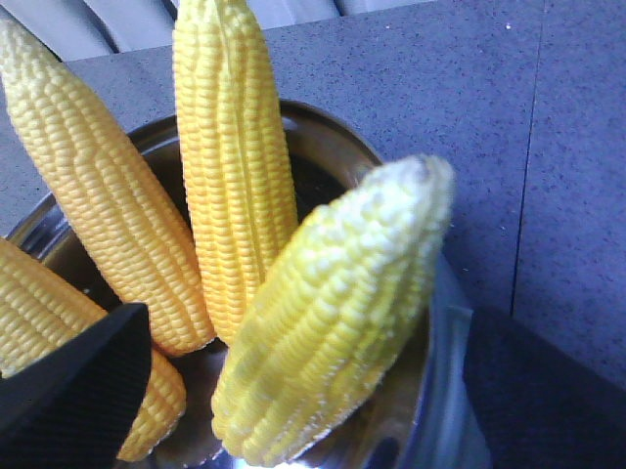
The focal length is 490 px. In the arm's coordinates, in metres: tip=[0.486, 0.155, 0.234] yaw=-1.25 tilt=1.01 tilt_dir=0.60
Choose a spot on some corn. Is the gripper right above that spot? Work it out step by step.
Corn: at (233, 147)
Spot straight below the gripper: (327, 353)
Offset right in the picture ≈ -0.042 m
Offset up in the picture ≈ 0.090 m
Picture right, in the arm's axes = (cos(yaw), sin(yaw)) = (cos(-1.25), sin(-1.25)) = (0.315, -0.949)
Picture up, in the arm's axes = (-sin(yaw), cos(yaw)) = (0.949, 0.315)
Move = offset right * picture right + offset up * picture up = -0.042 * (0.315, -0.949) + 0.090 * (0.949, 0.315) = (0.072, 0.068) m
Goal = tip + move = (0.486, 0.155) + (0.072, 0.068) = (0.558, 0.223) m
Length of the move = sqrt(0.072^2 + 0.068^2) = 0.099 m
Lined up (within 0.02 m)? 0.099 >= 0.02, so no
